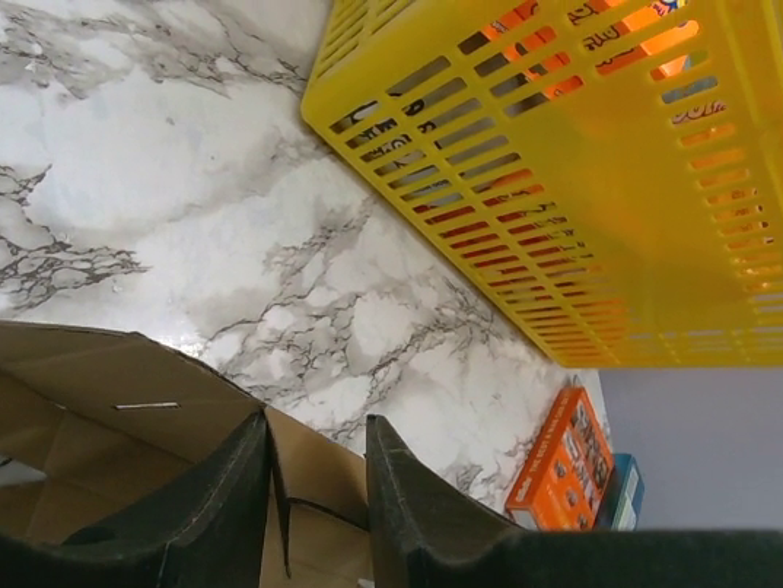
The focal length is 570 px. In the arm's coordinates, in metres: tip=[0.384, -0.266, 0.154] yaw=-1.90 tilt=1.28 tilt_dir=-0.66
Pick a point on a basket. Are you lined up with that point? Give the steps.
Basket: pixel (595, 153)
Spot straight below the gripper: (103, 459)
Error right in the image ≈ 0.188 m
Error up in the image ≈ 0.166 m
Image right, in the arm's axes = (cos(yaw), sin(yaw)) = (cos(-1.90), sin(-1.90)) = (-0.323, -0.946)
Image up, in the arm's axes = (-sin(yaw), cos(yaw)) = (0.946, -0.323)
Move = error right * image right + error up * image up = 0.188 * (-0.323, -0.946) + 0.166 * (0.946, -0.323) = (0.096, -0.231) m
Goal = tip + move = (0.384, -0.266) + (0.096, -0.231) = (0.480, -0.497) m
Length of the move = sqrt(0.096^2 + (-0.231)^2) = 0.250 m
Lined up (within 0.02 m)? 0.250 >= 0.02, so no
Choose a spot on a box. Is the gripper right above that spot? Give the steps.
Box: pixel (560, 488)
Spot straight below the gripper: (103, 459)
Error right in the image ≈ 0.398 m
Error up in the image ≈ -0.003 m
Image right, in the arm's axes = (cos(yaw), sin(yaw)) = (cos(-1.90), sin(-1.90)) = (-0.323, -0.946)
Image up, in the arm's axes = (-sin(yaw), cos(yaw)) = (0.946, -0.323)
Move = error right * image right + error up * image up = 0.398 * (-0.323, -0.946) + (-0.003) * (0.946, -0.323) = (-0.131, -0.376) m
Goal = tip + move = (0.384, -0.266) + (-0.131, -0.376) = (0.253, -0.642) m
Length of the move = sqrt((-0.131)^2 + (-0.376)^2) = 0.398 m
Lined up (within 0.02 m)? 0.398 >= 0.02, so no
